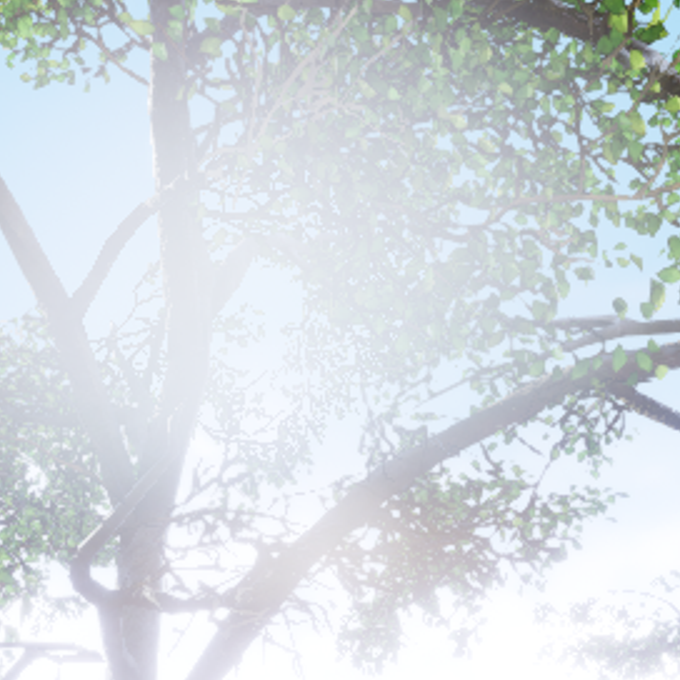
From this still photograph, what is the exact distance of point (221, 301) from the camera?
8.21 meters

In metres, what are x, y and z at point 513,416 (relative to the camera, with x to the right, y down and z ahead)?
(1.26, 0.61, 5.96)

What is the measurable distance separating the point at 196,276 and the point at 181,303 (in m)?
0.30

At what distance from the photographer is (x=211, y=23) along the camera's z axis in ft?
18.2

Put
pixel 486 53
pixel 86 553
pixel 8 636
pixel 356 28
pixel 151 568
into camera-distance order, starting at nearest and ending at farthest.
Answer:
pixel 8 636 < pixel 356 28 < pixel 86 553 < pixel 486 53 < pixel 151 568

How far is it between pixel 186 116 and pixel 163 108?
142 centimetres

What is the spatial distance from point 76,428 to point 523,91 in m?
6.98

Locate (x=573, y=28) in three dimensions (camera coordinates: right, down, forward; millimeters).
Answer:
(2126, -2763, 8221)

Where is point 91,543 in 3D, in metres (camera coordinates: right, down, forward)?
(-1.75, 1.44, 5.33)

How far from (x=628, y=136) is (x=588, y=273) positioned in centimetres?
550

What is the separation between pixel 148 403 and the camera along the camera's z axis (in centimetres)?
916

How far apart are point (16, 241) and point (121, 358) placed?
292 cm

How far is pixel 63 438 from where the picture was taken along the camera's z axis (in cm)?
1013

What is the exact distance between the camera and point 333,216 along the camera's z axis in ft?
18.6

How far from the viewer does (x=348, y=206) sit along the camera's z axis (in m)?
5.22

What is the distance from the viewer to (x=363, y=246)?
17.6 feet

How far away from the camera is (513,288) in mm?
4907

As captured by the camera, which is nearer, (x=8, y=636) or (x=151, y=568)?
(x=8, y=636)

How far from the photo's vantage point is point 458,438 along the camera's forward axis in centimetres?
597

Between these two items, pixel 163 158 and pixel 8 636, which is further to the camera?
pixel 163 158

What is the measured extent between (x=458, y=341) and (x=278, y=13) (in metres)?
2.29

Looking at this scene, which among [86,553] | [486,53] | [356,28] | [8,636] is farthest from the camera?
[486,53]
